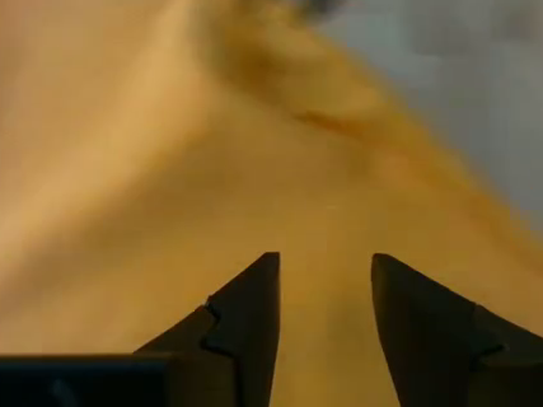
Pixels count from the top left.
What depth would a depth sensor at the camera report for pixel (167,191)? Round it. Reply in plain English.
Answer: Pixel (167,191) sits about 6 in away.
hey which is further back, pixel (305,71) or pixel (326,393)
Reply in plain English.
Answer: Farther: pixel (305,71)
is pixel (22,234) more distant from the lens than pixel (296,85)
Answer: nope
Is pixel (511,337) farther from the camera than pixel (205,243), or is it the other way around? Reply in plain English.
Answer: Pixel (205,243), by depth.
